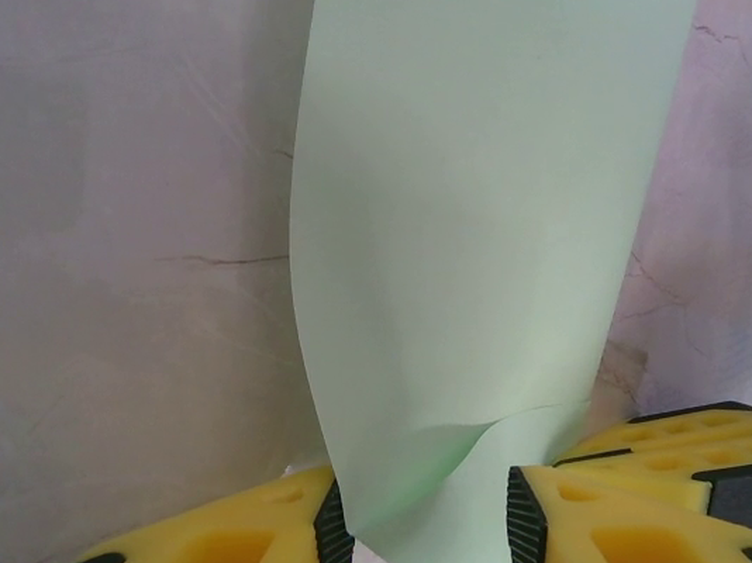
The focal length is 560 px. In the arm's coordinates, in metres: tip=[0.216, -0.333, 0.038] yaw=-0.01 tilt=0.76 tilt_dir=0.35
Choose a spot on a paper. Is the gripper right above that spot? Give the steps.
Paper: at (487, 86)
Spot straight below the gripper: (374, 458)
Offset right in the image ≈ 0.030 m
Offset up in the image ≈ 0.069 m
Image right, in the arm's axes = (cos(yaw), sin(yaw)) = (cos(-0.01), sin(-0.01)) = (1.000, -0.010)
Image up, in the arm's axes = (-sin(yaw), cos(yaw)) = (0.010, 1.000)
Move = offset right * image right + offset up * image up = 0.030 * (1.000, -0.010) + 0.069 * (0.010, 1.000) = (0.031, 0.069) m
New position = tip + move = (0.216, -0.333) + (0.031, 0.069) = (0.247, -0.264) m
Distance to move = sqrt(0.031^2 + 0.069^2) = 0.076 m
Lined up (within 0.02 m)? 0.076 >= 0.02, so no
